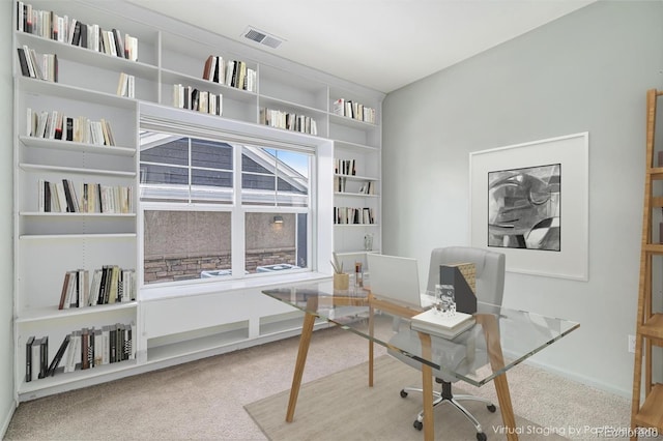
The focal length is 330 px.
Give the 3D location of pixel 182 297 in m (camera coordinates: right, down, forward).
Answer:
(-1.26, 0.66, 2.81)

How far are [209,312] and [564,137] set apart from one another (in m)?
3.34

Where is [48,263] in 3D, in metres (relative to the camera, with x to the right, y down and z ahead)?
(-2.15, 0.33, 2.51)

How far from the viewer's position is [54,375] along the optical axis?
7.76ft

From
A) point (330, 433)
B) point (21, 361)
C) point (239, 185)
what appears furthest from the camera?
point (239, 185)

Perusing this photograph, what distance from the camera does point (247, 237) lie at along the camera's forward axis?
12.0ft

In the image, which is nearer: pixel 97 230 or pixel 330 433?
pixel 330 433

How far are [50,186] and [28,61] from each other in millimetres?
843

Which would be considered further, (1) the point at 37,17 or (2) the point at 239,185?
(2) the point at 239,185

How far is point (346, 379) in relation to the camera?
2584 millimetres

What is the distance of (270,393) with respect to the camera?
2385mm

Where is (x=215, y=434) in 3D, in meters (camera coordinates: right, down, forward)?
(-0.68, 1.26, 1.94)

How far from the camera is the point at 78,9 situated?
2.42 metres

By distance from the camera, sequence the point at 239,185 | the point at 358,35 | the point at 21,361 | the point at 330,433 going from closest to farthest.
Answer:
the point at 330,433 → the point at 21,361 → the point at 358,35 → the point at 239,185

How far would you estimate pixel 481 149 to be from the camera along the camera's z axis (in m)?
3.27

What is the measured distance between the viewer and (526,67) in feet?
9.59

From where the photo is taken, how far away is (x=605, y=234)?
2.47m

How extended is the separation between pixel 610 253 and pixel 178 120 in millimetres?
3749

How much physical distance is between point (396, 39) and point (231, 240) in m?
2.56

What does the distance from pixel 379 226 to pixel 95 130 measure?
3.10 meters

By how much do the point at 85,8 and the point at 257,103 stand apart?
4.63 ft

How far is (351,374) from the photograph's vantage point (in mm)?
2670
